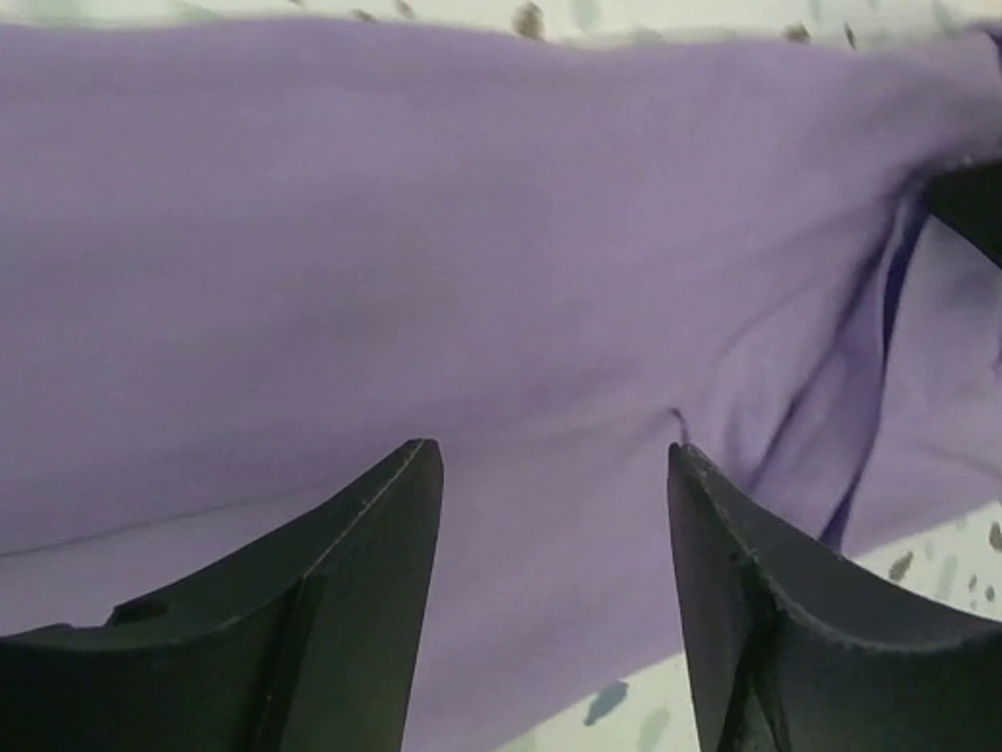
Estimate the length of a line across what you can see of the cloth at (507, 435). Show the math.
Actual span ≈ 22.1 cm
Edge pixels: (507, 37), (507, 737)
Span in pixels = 737 - 37 = 700 px
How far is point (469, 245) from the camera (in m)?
0.223
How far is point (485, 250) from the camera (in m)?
0.226
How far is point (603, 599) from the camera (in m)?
0.262
